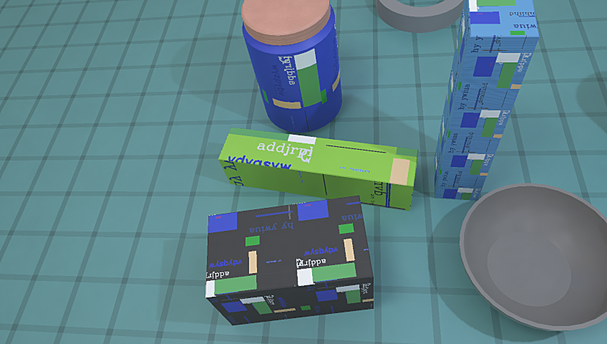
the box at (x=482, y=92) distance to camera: 31.5 centimeters
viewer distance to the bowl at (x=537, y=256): 39.5 centimeters
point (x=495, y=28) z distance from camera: 27.8 centimeters
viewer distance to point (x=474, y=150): 37.0 centimeters
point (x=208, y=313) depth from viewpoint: 40.9 centimeters
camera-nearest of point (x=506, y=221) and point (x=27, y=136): point (x=506, y=221)
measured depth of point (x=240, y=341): 39.2 centimeters
